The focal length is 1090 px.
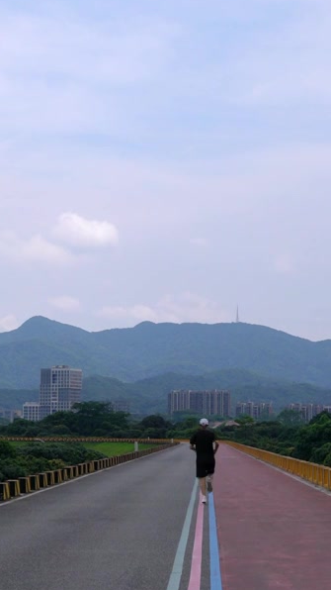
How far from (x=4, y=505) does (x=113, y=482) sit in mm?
12912

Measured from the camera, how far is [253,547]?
16025 mm

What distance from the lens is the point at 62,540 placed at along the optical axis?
17093 millimetres

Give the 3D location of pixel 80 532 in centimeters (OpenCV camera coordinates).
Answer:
(-145, 405, 1856)

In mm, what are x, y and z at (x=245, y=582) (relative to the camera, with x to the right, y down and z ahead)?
(908, 3264, 12351)

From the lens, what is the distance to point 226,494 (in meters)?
29.8

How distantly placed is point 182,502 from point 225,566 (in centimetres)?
1289

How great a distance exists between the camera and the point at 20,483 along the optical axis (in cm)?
3105

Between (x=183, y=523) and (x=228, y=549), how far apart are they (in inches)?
186

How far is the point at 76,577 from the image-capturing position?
41.7 feet

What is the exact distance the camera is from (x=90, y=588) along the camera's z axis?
11835 millimetres

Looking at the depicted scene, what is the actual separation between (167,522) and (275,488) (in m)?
13.1

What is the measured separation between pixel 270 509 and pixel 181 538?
687 centimetres

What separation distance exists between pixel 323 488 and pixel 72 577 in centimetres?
2133

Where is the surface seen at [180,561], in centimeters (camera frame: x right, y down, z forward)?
(19, 351, 1429)

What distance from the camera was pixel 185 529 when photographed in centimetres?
1915

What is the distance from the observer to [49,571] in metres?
13.2

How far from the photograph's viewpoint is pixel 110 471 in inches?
1992
